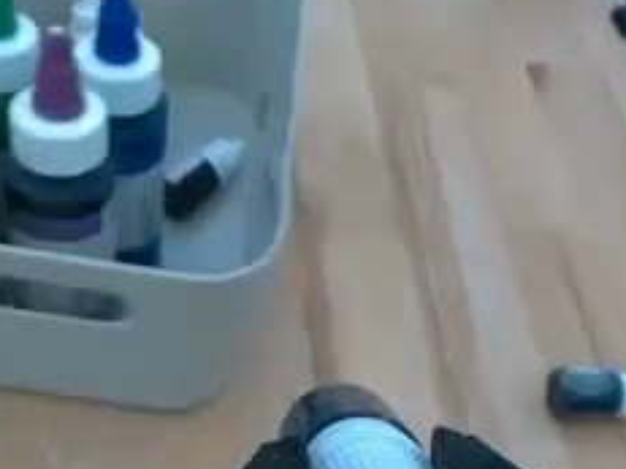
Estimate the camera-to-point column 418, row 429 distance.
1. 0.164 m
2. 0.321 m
2
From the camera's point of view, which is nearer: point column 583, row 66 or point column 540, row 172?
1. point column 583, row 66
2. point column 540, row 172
2
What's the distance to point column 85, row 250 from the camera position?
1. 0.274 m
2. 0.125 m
1
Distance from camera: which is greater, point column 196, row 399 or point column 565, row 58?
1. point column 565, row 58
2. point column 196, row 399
1
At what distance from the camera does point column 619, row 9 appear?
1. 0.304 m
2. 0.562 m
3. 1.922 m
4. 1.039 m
2
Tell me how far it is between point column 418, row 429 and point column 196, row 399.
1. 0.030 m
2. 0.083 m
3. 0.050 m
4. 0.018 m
2
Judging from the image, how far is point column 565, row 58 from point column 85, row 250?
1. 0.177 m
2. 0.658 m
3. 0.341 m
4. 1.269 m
3
